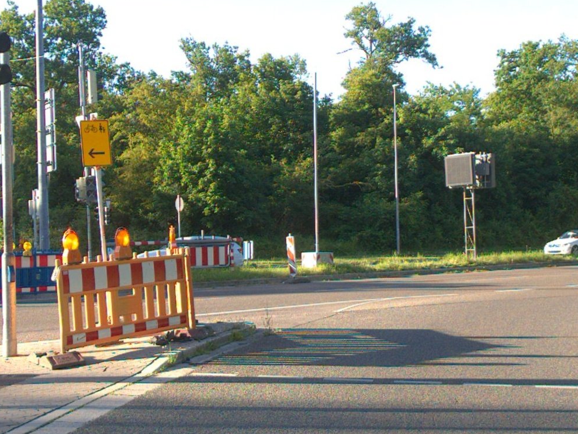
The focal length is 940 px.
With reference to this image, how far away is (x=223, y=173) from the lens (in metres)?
54.8

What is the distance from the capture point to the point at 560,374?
9.84m

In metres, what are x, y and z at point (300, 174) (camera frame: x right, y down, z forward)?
(0.72, -2.57, 60.38)

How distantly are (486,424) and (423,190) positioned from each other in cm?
5695

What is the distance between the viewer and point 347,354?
11363 mm

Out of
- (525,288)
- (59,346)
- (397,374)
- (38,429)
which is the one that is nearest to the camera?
(38,429)

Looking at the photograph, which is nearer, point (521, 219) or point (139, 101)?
point (139, 101)

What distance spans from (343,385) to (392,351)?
257 centimetres

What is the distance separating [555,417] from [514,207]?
2470 inches

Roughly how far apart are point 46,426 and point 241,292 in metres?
15.7

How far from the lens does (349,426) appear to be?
738cm

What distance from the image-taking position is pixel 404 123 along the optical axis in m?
66.6

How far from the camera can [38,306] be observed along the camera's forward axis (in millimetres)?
19913

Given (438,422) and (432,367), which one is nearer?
(438,422)

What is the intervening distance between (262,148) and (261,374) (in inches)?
2346

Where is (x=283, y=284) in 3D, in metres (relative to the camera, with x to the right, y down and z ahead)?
(-0.15, 1.78, 26.02)

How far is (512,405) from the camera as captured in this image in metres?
8.20

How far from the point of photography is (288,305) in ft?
61.5

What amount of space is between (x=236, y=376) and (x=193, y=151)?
46.7m

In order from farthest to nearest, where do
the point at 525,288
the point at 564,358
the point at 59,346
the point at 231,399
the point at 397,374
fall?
1. the point at 525,288
2. the point at 59,346
3. the point at 564,358
4. the point at 397,374
5. the point at 231,399

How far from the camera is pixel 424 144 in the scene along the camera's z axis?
215 feet

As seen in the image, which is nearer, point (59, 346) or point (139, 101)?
point (59, 346)

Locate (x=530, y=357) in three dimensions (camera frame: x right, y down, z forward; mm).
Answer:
(2846, 1573, 11154)
